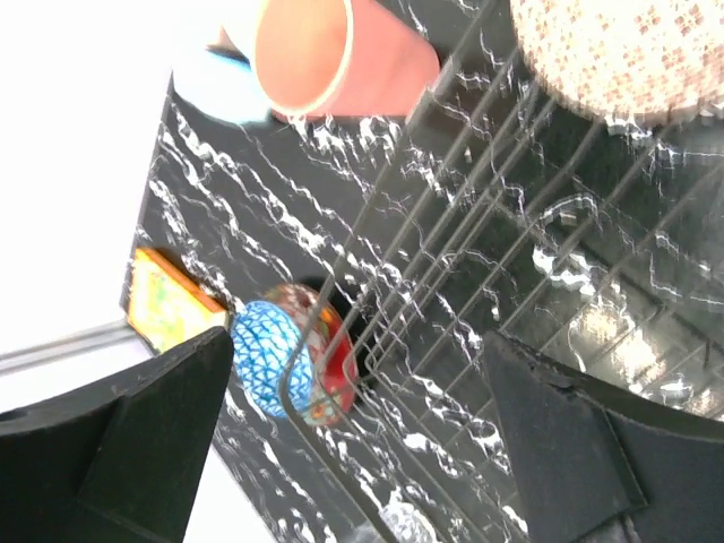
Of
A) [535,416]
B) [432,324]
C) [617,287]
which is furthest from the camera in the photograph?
[432,324]

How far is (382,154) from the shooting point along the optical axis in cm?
39.0

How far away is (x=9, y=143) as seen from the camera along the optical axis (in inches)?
19.47

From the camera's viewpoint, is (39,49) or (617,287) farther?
(39,49)

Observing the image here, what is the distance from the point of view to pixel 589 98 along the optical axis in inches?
7.36

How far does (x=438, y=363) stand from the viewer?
0.39 meters

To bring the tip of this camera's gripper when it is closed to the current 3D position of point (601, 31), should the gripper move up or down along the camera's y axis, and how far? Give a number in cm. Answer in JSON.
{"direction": "up", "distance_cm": 12.7}

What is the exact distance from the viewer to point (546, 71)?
0.19 metres

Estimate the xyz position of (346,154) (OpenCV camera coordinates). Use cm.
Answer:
(-1.6, -11.4, 41.4)

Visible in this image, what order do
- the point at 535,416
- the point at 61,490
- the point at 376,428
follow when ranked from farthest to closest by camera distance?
the point at 376,428, the point at 535,416, the point at 61,490

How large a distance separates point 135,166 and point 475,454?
1.908ft

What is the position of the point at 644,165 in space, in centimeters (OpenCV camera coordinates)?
(17.6, -6.9, 27.3)

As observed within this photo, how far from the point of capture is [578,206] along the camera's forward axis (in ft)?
0.99

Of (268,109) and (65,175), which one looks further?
(65,175)

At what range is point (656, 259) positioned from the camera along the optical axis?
27.8cm

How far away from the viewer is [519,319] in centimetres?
33.9

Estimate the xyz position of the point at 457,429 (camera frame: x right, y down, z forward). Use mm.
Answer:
(84, 137, 391)

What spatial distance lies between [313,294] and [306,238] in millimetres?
61

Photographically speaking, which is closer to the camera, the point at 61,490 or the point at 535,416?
the point at 61,490

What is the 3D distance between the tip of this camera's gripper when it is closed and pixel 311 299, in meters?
0.30

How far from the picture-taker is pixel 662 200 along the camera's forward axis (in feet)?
0.89

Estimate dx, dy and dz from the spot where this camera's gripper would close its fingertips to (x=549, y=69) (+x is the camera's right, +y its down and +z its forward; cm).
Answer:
(8.4, -11.0, 4.4)

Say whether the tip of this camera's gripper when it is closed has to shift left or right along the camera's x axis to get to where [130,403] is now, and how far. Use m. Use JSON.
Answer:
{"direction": "left", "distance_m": 0.042}

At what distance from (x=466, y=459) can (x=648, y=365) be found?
0.573 ft

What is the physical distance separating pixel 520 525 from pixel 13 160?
25.87 inches

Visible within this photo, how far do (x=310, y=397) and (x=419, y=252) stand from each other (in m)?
0.17

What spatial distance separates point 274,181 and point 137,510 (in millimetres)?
426
